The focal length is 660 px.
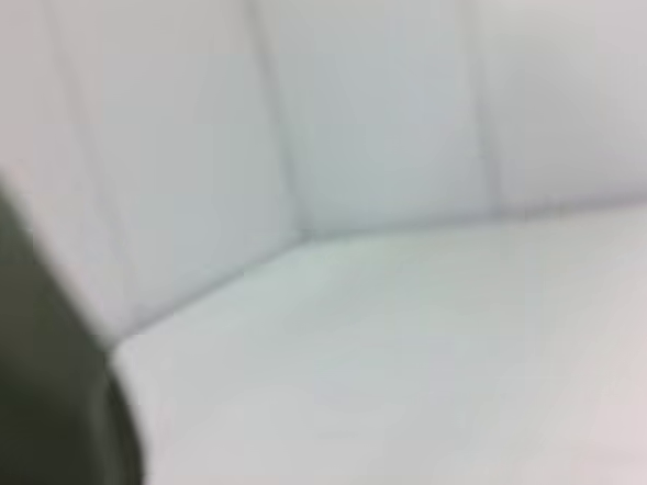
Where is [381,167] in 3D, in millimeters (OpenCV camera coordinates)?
(96, -125, 1102)

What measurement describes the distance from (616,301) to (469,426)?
0.21m

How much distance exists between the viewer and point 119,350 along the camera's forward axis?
0.80 meters

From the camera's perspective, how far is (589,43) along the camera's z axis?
84.1 centimetres

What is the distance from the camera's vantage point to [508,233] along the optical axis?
82.6 centimetres

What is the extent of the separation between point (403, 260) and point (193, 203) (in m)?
0.35

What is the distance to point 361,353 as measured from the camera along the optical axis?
59.0cm

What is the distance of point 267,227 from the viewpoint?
1.12 meters

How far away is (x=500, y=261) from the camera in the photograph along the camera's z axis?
0.73 meters

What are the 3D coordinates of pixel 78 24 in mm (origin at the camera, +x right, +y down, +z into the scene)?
(-316, -282, 870)

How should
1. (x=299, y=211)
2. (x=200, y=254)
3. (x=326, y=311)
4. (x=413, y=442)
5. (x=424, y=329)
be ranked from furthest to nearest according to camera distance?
(x=299, y=211), (x=200, y=254), (x=326, y=311), (x=424, y=329), (x=413, y=442)

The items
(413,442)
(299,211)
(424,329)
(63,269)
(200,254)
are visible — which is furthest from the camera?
(299,211)

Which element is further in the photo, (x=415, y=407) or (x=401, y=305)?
(x=401, y=305)

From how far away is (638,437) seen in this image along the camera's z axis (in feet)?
1.23

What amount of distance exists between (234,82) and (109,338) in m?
0.45

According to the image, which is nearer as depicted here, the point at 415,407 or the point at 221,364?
the point at 415,407

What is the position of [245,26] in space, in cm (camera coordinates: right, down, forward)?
(-12.6, -35.0, 108.8)

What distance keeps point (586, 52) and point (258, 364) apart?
57.0 cm

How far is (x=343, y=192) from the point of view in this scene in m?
1.17

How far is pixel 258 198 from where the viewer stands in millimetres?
1108

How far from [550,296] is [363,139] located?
57.2 cm

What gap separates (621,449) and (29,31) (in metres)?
0.79
